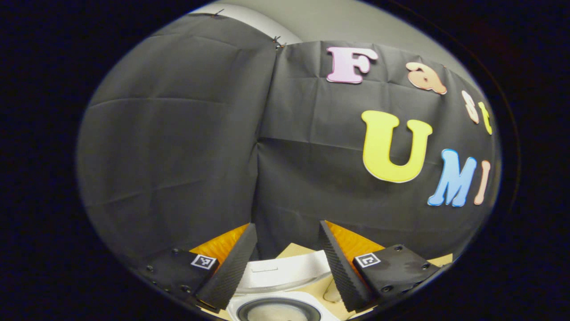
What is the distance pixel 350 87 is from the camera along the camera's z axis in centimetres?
54.8

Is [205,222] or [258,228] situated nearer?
[205,222]

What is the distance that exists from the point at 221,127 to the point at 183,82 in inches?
12.63

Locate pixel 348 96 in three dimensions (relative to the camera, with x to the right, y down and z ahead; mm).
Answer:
(295, -362, 557)

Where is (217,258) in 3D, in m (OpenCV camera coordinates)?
(-0.049, 0.077, 0.070)

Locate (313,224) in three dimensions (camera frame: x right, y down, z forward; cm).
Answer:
(13.7, 35.8, 66.3)

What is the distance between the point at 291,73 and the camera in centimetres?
67.4

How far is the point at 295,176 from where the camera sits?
0.690 m

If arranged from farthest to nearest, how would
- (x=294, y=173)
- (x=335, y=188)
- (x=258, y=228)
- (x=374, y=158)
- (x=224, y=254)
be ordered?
1. (x=258, y=228)
2. (x=294, y=173)
3. (x=335, y=188)
4. (x=374, y=158)
5. (x=224, y=254)

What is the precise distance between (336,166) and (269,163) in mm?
345

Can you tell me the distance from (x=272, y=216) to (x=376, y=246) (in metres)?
0.753

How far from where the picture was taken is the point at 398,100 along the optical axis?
0.446m

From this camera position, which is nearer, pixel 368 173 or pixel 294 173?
pixel 368 173

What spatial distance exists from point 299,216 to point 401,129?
2.305 feet

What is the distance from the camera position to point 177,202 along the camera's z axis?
0.476 meters

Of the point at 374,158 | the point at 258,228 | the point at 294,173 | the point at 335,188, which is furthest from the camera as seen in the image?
the point at 258,228

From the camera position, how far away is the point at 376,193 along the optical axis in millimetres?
530

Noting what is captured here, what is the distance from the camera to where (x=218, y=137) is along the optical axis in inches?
23.28

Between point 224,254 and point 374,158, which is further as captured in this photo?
point 374,158

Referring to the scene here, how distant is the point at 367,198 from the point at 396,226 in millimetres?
260

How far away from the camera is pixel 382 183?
1.698 ft

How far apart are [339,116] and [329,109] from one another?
2.41 inches

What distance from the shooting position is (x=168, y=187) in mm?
441
